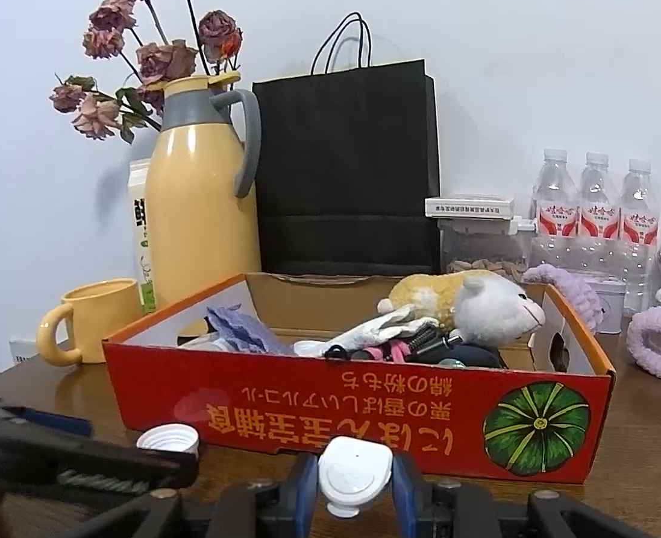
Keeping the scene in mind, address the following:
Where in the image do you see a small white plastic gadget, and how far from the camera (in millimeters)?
(353, 475), 134 millimeters

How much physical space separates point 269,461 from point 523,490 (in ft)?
0.508

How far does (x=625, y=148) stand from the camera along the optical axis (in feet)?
1.764

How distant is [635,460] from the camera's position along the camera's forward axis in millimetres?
223

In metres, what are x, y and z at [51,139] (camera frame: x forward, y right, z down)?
(0.915, -0.676, -0.352)

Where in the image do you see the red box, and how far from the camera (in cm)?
(353, 412), 23.9 cm

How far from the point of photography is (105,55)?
603mm

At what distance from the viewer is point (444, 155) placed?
2.092ft

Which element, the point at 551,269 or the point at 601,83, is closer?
the point at 551,269

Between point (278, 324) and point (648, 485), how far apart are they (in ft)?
1.312

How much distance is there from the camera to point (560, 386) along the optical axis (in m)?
0.201

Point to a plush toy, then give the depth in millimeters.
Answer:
(474, 302), 284 millimeters

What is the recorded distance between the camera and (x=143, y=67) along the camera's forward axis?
53.1 centimetres

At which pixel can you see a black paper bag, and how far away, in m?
[347,170], 0.583 m

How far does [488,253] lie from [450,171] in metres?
0.172

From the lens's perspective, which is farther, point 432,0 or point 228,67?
point 432,0

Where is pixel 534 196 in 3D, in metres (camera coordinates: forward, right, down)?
(0.582, 0.283, -0.112)

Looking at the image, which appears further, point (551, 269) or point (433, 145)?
point (433, 145)

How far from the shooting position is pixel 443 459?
0.230 metres

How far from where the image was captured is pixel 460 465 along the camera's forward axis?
8.95 inches

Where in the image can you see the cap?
(167,439)

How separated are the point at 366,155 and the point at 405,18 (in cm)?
26.0
